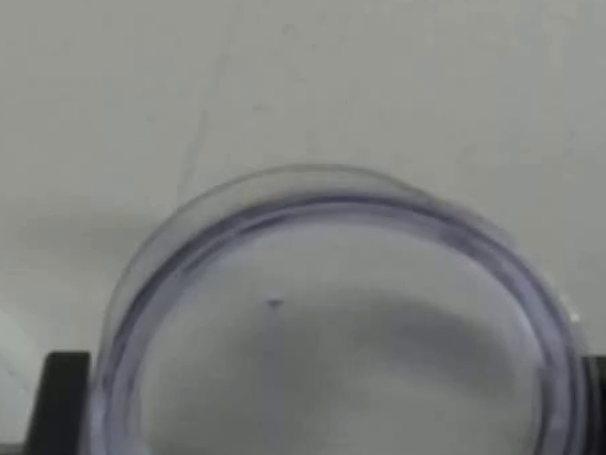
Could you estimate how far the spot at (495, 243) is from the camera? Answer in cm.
It's 17.2 cm away.
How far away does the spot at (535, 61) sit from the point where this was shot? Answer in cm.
That's 19.1 cm.
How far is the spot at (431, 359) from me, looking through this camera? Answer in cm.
The camera is 20.2 cm from the spot at (431, 359).
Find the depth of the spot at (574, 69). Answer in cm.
19.2 cm, roughly.
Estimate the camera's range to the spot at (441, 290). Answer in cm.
Around 19.6 cm.
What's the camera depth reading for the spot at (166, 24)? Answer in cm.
It's roughly 18.5 cm from the lens.
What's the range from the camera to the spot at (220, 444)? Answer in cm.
Around 20.5 cm.
